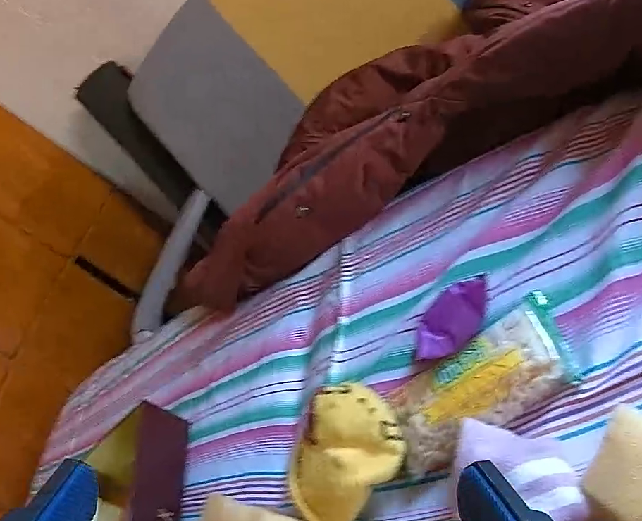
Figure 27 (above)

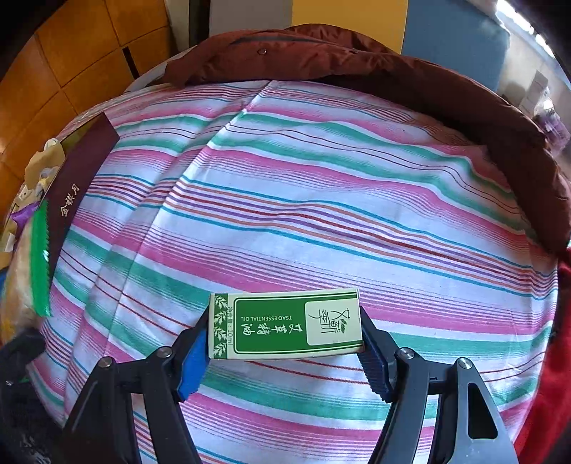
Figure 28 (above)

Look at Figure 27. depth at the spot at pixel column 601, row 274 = 19.8 cm
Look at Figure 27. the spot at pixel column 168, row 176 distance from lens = 113.7 cm
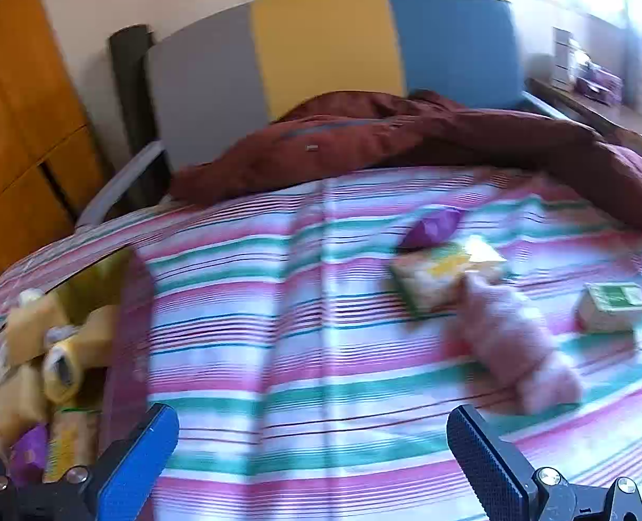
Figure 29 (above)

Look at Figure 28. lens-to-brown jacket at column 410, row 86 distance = 18.2 cm
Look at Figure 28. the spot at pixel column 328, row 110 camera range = 19.7 cm
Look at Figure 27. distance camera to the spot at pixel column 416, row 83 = 41.8 cm
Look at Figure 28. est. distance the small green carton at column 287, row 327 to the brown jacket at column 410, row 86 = 29.9 cm
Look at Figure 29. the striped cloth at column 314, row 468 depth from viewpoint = 15.7 cm
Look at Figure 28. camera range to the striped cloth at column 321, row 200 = 14.7 cm
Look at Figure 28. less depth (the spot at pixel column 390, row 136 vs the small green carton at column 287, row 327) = The small green carton at column 287, row 327
